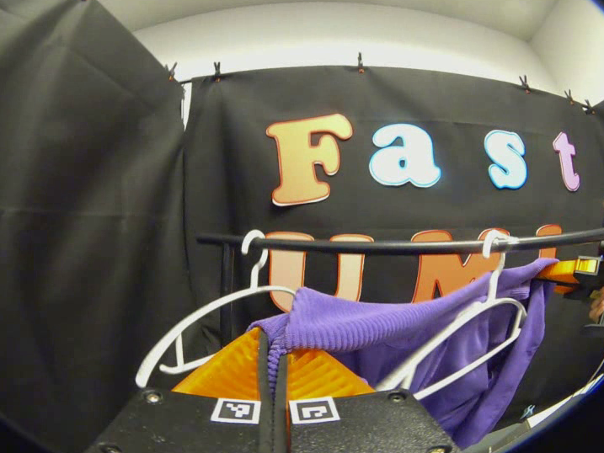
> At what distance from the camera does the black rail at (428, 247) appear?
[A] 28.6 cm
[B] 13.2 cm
[A]
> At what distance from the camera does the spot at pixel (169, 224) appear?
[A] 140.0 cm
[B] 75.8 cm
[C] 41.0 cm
[B]
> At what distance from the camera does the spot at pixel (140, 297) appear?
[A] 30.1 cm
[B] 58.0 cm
[B]
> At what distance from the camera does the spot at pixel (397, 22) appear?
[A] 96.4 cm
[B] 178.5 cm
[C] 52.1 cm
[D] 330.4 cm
[A]
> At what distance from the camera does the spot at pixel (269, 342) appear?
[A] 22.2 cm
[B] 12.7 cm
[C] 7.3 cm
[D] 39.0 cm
[B]
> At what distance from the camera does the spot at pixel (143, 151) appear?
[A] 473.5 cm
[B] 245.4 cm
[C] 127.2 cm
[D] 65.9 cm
[D]
